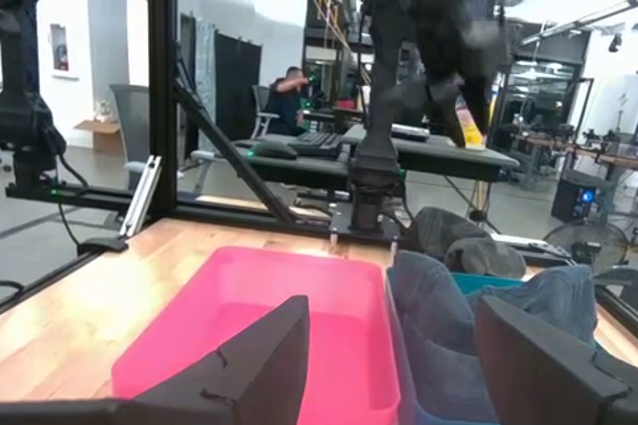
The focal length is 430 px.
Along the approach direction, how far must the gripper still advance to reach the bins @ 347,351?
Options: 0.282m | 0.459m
0.282m
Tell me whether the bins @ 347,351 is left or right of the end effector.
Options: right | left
left
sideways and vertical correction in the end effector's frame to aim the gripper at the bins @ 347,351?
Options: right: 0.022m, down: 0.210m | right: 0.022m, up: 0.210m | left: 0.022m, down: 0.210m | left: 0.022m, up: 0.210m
left: 0.022m, down: 0.210m
